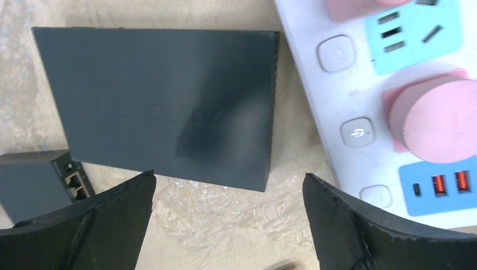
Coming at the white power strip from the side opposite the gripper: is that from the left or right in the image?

right

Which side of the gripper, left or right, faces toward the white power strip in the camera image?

right

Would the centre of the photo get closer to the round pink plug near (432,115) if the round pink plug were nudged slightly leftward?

yes

